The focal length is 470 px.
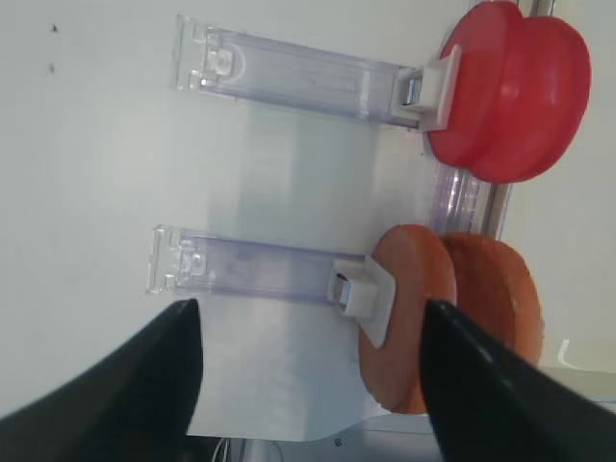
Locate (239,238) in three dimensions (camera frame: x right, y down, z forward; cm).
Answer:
(-4.2, 1.7, 28.1)

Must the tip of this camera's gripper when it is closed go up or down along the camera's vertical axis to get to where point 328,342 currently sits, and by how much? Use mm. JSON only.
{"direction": "down", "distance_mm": 57}

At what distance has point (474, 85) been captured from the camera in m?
0.226

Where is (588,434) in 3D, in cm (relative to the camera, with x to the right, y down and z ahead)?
(3.8, 3.0, 6.4)

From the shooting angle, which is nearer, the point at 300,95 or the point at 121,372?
the point at 121,372

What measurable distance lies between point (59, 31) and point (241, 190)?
12.6 centimetres

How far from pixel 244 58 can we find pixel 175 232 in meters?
0.107

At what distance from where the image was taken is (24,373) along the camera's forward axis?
275 millimetres

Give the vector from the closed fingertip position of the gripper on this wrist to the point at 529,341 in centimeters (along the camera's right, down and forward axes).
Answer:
(9.7, 3.1, 9.1)

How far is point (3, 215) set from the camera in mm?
259

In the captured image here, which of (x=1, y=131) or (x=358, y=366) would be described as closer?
(x=1, y=131)

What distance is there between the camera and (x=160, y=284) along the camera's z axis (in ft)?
0.913

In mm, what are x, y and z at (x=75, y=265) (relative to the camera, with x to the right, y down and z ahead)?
(-132, 31, 269)

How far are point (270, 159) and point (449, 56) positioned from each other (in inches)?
4.39

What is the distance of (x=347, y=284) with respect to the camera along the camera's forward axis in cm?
25.6

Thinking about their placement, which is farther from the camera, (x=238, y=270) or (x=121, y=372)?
(x=238, y=270)

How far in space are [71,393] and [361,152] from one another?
0.755 feet

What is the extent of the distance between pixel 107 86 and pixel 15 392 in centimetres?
18.4

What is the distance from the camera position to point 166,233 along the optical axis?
27.4 centimetres

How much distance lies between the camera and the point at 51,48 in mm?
250

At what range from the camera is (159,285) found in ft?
0.912

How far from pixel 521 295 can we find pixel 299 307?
0.131 metres

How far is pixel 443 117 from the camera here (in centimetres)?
24.1

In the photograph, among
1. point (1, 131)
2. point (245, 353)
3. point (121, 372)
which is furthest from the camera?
point (245, 353)

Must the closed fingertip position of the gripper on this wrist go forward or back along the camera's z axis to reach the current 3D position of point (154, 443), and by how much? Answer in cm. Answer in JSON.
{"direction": "back", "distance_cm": 3.4}

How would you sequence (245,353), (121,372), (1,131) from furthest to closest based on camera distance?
1. (245,353)
2. (1,131)
3. (121,372)

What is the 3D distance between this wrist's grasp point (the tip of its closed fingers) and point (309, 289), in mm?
173
